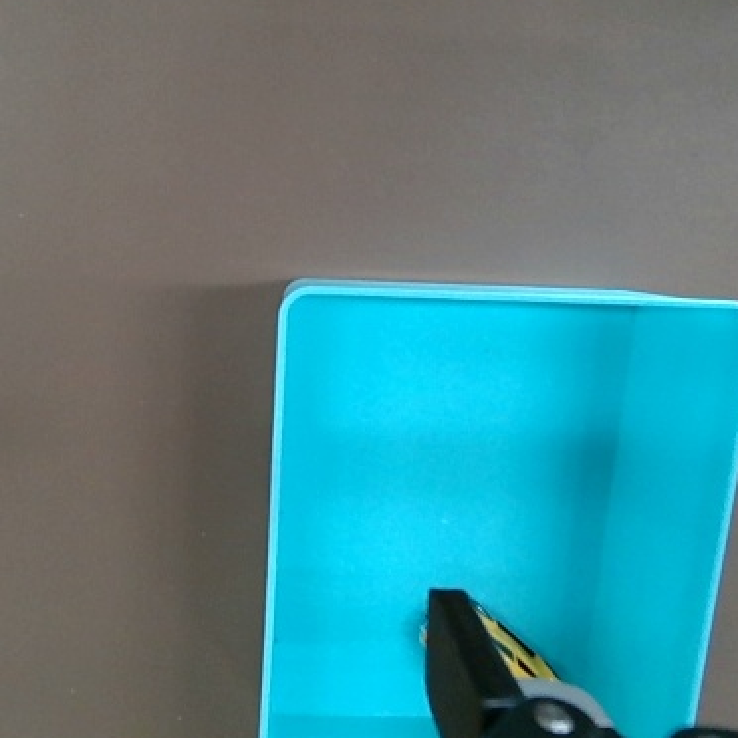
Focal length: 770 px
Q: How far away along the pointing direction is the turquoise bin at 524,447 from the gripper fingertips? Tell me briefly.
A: Estimated 315 millimeters.
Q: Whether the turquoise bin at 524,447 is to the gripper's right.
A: Yes.
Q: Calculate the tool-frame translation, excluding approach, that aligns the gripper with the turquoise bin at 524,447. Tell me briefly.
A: Shift 182 millimeters to the right and 54 millimeters down.
